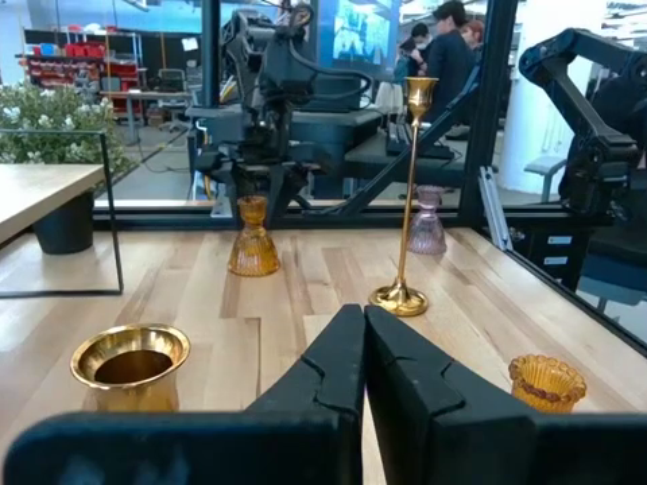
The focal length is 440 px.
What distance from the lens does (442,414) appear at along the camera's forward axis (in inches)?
2.26

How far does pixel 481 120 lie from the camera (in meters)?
0.721

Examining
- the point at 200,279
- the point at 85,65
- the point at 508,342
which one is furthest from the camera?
the point at 85,65

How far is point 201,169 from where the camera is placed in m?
0.574

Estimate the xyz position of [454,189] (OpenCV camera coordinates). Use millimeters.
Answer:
(263, -107, 874)

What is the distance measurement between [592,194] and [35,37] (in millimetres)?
4122

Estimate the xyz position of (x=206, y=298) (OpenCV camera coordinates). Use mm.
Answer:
(-133, 64, 497)

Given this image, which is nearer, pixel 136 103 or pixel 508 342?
pixel 508 342

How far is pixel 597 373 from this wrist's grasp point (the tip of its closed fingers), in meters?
0.382

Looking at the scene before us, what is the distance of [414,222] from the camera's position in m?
0.668

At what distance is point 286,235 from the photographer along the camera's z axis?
0.700m

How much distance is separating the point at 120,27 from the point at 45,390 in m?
3.762

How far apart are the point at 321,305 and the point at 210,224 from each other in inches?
11.97

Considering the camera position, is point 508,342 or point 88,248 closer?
point 508,342

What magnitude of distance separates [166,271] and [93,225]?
0.650ft

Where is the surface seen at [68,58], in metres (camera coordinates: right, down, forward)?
(-2.038, -1.467, 3.463)

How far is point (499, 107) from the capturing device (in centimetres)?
71.6

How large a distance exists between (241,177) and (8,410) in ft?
1.123

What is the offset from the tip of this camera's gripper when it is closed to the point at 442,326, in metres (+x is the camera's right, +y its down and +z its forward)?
(0.114, 0.068, 0.347)

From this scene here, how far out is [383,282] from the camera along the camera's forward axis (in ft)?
1.814

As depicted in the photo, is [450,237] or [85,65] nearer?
[450,237]

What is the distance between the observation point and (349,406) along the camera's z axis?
0.197ft

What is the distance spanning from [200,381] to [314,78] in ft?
1.205

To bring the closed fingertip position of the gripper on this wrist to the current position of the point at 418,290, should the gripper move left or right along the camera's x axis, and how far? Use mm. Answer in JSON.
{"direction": "right", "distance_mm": 106}

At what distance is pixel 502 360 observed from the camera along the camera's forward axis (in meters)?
0.406

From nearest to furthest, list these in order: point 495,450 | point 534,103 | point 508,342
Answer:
1. point 495,450
2. point 508,342
3. point 534,103

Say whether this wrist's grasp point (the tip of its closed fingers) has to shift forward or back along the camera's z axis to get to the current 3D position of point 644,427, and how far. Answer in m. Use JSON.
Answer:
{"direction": "back", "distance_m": 0.074}
